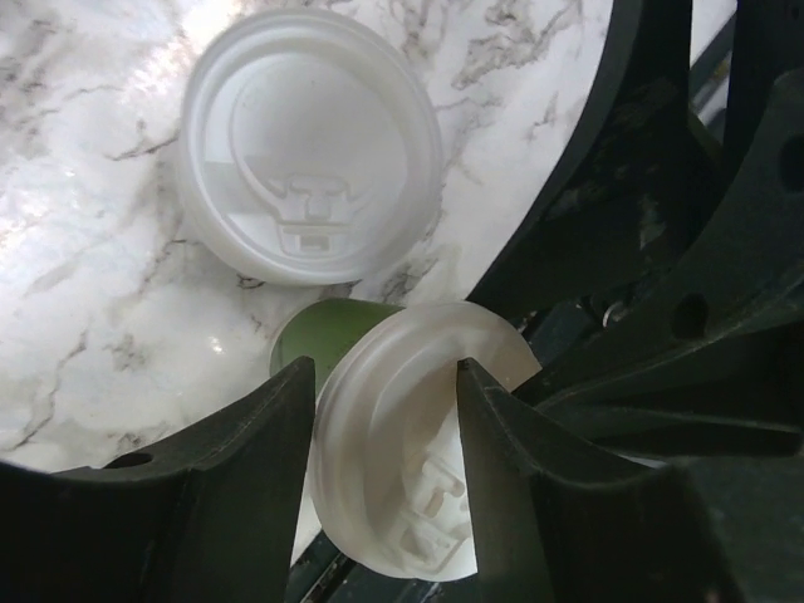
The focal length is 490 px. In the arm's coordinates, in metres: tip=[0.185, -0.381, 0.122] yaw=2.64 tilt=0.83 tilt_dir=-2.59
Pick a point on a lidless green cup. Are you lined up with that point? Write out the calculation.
Lidless green cup: pixel (322, 333)
Spot straight below the gripper: (384, 369)
Error right in the image ≈ -0.001 m
Error up in the image ≈ 0.000 m
Image right, in the arm's axes = (cos(yaw), sin(yaw)) = (cos(2.64), sin(2.64)) = (-0.877, 0.481)
Image up, in the arm's axes = (-sin(yaw), cos(yaw)) = (-0.481, -0.877)
Move = error right · image right + error up · image up = -0.001 · (-0.877, 0.481) + 0.000 · (-0.481, -0.877) = (0.001, 0.000) m
Goal = tip + move = (0.185, -0.381) + (0.001, 0.000) = (0.186, -0.381) m
Length of the move = √(0.001² + 0.000²) = 0.001 m
Lined up (within 0.02 m)? 0.001 < 0.02, so yes
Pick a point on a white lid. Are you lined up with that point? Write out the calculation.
White lid: pixel (310, 160)
Spot straight below the gripper: (384, 369)
Error right in the image ≈ -0.005 m
Error up in the image ≈ 0.067 m
Image right, in the arm's axes = (cos(yaw), sin(yaw)) = (cos(2.64), sin(2.64)) = (-0.877, 0.481)
Image up, in the arm's axes = (-sin(yaw), cos(yaw)) = (-0.481, -0.877)
Move = error right · image right + error up · image up = -0.005 · (-0.877, 0.481) + 0.067 · (-0.481, -0.877) = (-0.028, -0.061) m
Goal = tip + move = (0.185, -0.381) + (-0.028, -0.061) = (0.157, -0.442) m
Length of the move = √((-0.028)² + (-0.061)²) = 0.067 m
Lined up (within 0.02 m)? 0.067 ≥ 0.02, so no
